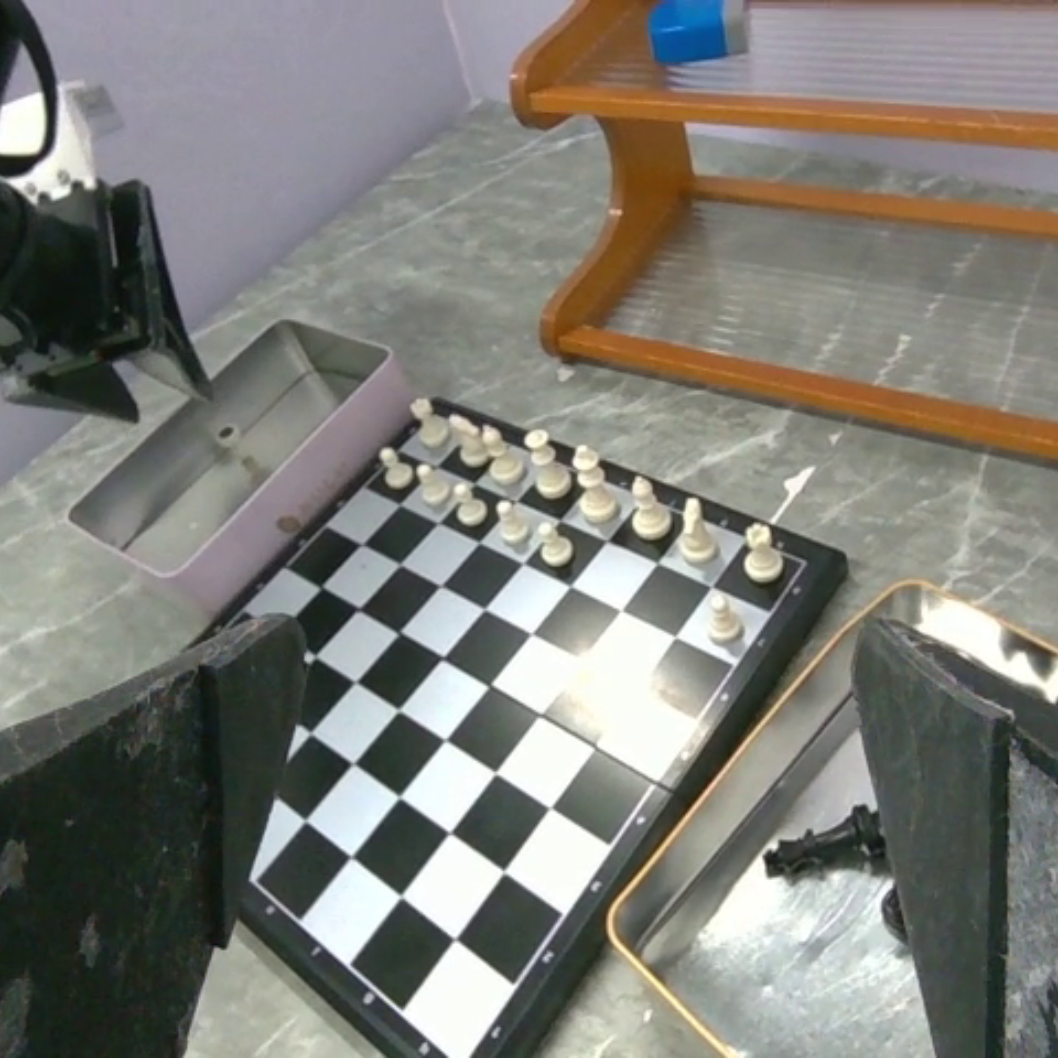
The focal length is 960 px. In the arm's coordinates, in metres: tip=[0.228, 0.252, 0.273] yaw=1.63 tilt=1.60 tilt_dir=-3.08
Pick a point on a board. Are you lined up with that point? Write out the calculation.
Board: at (534, 706)
Where the gripper would land, going straight down: (761, 1055)
Gap right in the image ≈ -0.088 m
Gap up in the image ≈ 0.143 m
Image right, in the arm's axes = (cos(yaw), sin(yaw)) = (cos(1.63), sin(1.63)) = (-0.059, 0.998)
Image up, in the arm's axes = (-sin(yaw), cos(yaw)) = (-0.998, -0.059)
Move = gap right × image right + gap up × image up = -0.088 × (-0.059, 0.998) + 0.143 × (-0.998, -0.059) = (-0.138, -0.096) m
New position = tip + move = (0.228, 0.252) + (-0.138, -0.096) = (0.090, 0.156) m
Length of the move = √((-0.138)² + (-0.096)²) = 0.168 m
Lined up (within 0.02 m)? 0.168 ≥ 0.02, so no
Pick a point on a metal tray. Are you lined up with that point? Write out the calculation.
Metal tray: at (768, 953)
Where the gripper would land, going straight down: (761, 1055)
Gap right in the image ≈ 0.006 m
Gap up in the image ≈ 0.035 m
Image right, in the arm's axes = (cos(yaw), sin(yaw)) = (cos(1.63), sin(1.63)) = (-0.059, 0.998)
Image up, in the arm's axes = (-sin(yaw), cos(yaw)) = (-0.998, -0.059)
Move = gap right × image right + gap up × image up = 0.006 × (-0.059, 0.998) + 0.035 × (-0.998, -0.059) = (-0.035, 0.004) m
New position = tip + move = (0.228, 0.252) + (-0.035, 0.004) = (0.193, 0.256) m
Length of the move = √((-0.035)² + 0.004²) = 0.035 m
Lined up (within 0.02 m)? 0.035 ≥ 0.02, so no
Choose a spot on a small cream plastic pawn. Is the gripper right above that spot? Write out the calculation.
Small cream plastic pawn: at (695, 538)
Where the gripper would land, going straight down: (761, 1055)
Gap right in the image ≈ -0.008 m
Gap up in the image ≈ 0.221 m
Image right, in the arm's axes = (cos(yaw), sin(yaw)) = (cos(1.63), sin(1.63)) = (-0.059, 0.998)
Image up, in the arm's axes = (-sin(yaw), cos(yaw)) = (-0.998, -0.059)
Move = gap right × image right + gap up × image up = -0.008 × (-0.059, 0.998) + 0.221 × (-0.998, -0.059) = (-0.220, -0.021) m
New position = tip + move = (0.228, 0.252) + (-0.220, -0.021) = (0.008, 0.231) m
Length of the move = √((-0.220)² + (-0.021)²) = 0.221 m
Lined up (within 0.02 m)? 0.221 ≥ 0.02, so no
